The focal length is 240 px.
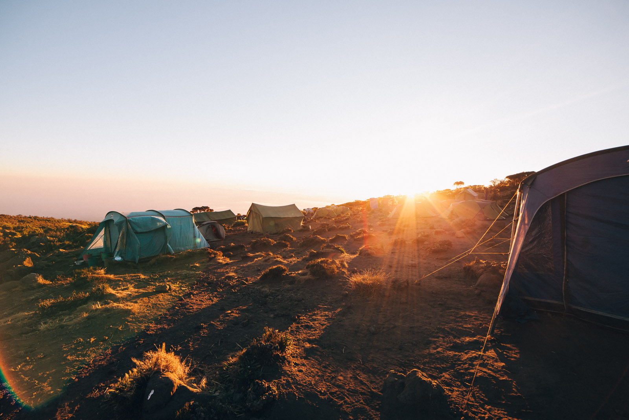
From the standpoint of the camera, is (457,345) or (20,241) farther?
(20,241)

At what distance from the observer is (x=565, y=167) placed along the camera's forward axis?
5.01m

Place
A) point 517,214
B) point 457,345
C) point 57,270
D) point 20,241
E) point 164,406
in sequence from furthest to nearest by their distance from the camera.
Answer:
point 20,241, point 57,270, point 517,214, point 457,345, point 164,406

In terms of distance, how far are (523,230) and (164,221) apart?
15.8 m

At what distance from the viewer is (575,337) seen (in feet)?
14.8

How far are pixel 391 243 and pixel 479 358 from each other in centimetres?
1010

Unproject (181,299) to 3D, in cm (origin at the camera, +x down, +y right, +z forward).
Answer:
(280, -416, 759)

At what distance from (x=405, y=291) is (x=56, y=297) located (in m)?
11.2

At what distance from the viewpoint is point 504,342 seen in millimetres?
4578

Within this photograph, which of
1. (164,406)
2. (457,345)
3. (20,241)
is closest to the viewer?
(164,406)

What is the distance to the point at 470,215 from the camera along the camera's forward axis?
18.8 meters

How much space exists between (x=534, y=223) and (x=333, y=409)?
5.92 meters

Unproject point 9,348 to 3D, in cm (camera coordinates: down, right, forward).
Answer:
(288, -633, 504)

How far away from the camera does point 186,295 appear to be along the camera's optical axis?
795 centimetres

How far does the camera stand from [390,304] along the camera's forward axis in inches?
263

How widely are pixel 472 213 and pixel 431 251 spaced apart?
9.97m

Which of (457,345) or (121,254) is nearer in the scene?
(457,345)

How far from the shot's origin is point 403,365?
420 cm

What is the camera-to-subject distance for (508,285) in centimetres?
473

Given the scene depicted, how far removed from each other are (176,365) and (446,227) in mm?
18292

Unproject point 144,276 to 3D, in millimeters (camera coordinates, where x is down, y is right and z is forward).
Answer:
(2840, -7310, 10461)

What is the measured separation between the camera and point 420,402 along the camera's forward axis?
322 cm

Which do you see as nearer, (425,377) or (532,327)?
(425,377)
